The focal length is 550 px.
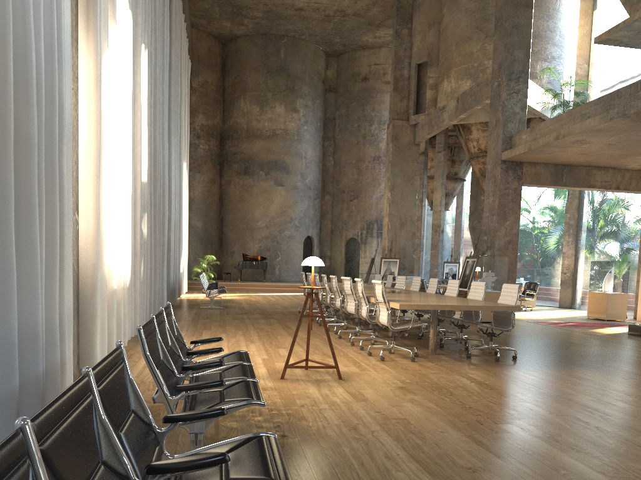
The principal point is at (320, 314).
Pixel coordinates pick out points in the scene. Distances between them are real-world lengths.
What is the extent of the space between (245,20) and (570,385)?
2293 cm

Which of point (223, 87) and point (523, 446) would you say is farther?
point (223, 87)

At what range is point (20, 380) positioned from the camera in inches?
137

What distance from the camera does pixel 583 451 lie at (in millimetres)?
3697

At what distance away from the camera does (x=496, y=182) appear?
44.0 feet

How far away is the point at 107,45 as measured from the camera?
18.5 ft

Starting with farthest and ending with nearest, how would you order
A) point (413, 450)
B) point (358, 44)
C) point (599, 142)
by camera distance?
point (358, 44), point (599, 142), point (413, 450)

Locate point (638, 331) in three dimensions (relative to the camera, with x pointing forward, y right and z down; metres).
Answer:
(10.83, 6.26, 0.34)

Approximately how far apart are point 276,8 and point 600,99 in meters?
16.4

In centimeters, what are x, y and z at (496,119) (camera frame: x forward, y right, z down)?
(1343, 430, -476)

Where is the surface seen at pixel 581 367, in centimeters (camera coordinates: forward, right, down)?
(704, 335, 68)

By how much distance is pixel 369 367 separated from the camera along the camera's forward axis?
653 centimetres

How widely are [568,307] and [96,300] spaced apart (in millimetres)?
16903

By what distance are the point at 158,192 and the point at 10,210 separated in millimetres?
7928

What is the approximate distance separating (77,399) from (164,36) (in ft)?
37.5

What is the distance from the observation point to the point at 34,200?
343cm

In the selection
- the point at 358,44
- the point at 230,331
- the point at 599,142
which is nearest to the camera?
the point at 230,331

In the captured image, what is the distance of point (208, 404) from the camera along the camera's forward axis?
3.24m

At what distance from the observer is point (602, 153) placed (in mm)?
12109

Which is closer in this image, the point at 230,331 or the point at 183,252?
the point at 230,331

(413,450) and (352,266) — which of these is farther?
(352,266)

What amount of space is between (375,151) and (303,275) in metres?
15.2

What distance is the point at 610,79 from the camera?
75.6 feet
